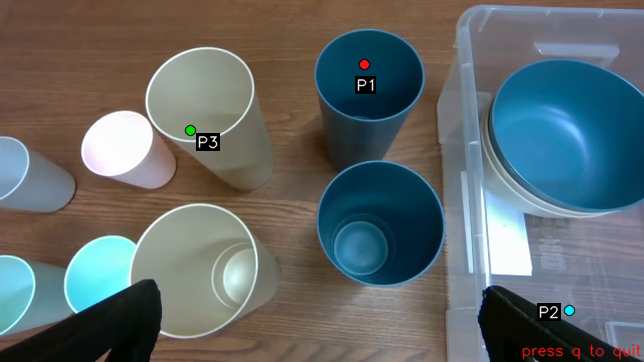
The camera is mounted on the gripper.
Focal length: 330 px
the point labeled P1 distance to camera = 12.4 in
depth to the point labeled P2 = 14.1 in
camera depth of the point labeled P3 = 13.1 in
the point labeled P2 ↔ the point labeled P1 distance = 13.7 in
